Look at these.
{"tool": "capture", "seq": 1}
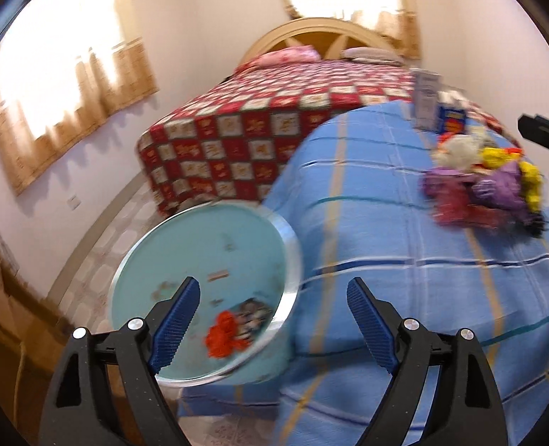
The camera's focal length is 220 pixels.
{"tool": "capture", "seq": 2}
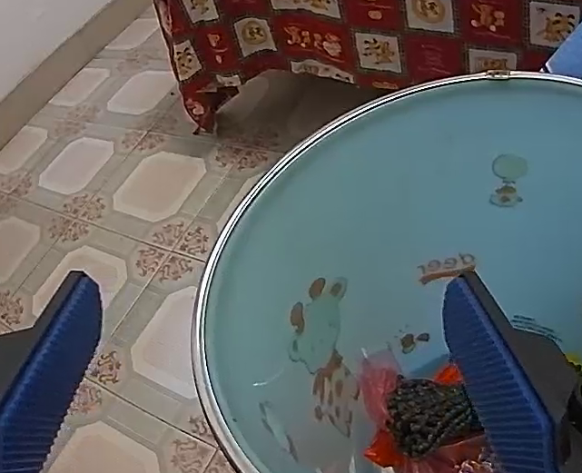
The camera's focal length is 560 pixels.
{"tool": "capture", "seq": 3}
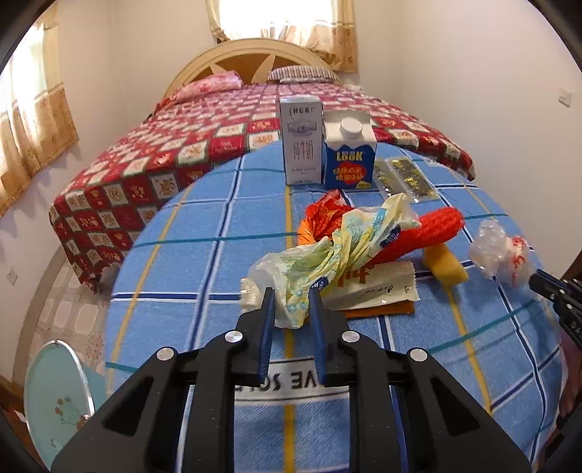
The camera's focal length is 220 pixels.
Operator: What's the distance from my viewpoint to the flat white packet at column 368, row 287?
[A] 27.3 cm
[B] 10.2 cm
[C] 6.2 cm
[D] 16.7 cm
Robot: [D]
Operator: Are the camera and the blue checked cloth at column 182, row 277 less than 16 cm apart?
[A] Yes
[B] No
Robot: [B]
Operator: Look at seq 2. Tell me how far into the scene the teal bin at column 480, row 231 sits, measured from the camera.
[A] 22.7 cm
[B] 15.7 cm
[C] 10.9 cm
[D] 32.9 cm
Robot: [D]
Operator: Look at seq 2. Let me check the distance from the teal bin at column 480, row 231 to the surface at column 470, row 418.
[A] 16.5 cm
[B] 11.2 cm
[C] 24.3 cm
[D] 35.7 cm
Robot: [B]
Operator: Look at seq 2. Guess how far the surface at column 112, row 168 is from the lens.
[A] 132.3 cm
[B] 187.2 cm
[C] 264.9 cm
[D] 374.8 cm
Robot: [A]
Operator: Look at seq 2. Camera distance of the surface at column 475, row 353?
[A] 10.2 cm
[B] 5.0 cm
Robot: [A]
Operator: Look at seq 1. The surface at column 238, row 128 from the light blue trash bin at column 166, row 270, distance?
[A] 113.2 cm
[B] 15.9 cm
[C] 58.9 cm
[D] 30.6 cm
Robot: [C]
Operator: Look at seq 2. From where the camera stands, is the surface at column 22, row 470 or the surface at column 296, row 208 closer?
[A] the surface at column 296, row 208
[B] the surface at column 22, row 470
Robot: [B]
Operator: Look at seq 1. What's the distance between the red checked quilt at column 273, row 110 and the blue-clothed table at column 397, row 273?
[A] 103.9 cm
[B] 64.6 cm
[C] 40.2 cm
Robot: [B]
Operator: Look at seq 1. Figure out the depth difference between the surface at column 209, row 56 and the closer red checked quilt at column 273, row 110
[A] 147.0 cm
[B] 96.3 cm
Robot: [A]
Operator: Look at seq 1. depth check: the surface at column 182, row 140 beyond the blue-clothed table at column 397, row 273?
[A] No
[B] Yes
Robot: [B]
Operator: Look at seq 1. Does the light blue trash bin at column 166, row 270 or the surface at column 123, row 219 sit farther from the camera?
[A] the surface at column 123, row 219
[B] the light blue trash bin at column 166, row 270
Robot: [A]
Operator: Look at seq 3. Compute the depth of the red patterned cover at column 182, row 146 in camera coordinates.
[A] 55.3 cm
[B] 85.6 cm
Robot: [A]
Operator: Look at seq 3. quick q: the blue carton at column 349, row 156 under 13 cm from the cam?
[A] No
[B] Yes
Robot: [A]
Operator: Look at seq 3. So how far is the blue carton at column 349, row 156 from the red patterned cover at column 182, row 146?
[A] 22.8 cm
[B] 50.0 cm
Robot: [B]
